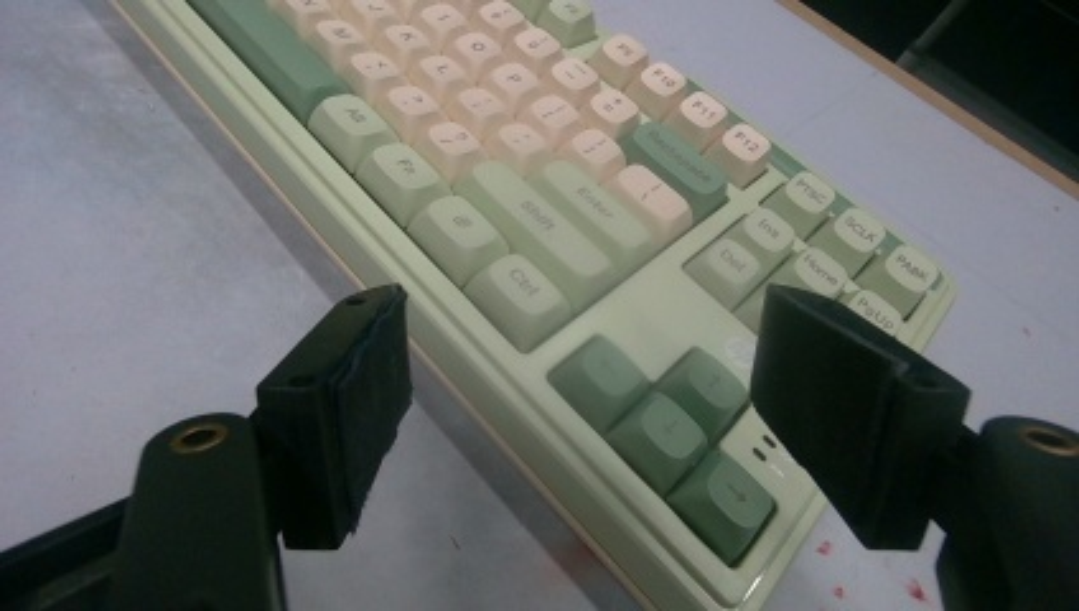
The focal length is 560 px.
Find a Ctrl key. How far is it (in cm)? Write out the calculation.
Position in the image: (510, 291)
Edges: (489, 267), (550, 333)
Size in pixels = √((550 - 489)² + (333 - 267)²) = 90 px
Actual size ≈ 2.2 cm
Depth = focal length · actual size / size in pixels = 560 · 2.2 / 90 = 13.7 cm
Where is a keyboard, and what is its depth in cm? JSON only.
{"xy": [515, 169], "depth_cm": 16.3}
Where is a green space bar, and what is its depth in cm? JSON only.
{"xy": [291, 70], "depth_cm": 16.0}
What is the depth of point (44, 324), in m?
0.127
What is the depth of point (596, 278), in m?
0.144
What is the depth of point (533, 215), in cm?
15.0
